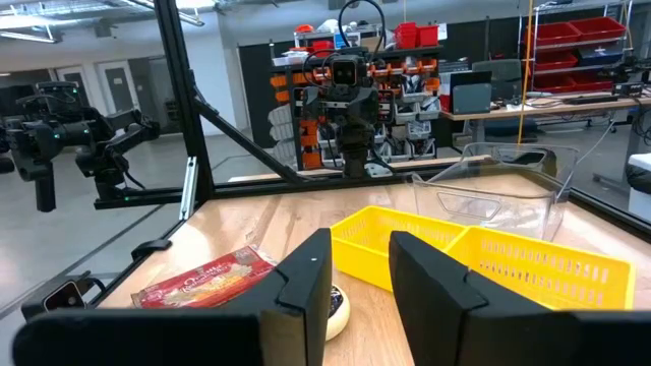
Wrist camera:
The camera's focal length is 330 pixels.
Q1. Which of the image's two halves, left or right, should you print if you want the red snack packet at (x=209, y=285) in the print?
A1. left

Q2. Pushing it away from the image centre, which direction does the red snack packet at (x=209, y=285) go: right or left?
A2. left

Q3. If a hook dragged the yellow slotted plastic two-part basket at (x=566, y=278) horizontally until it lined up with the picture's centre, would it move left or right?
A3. left

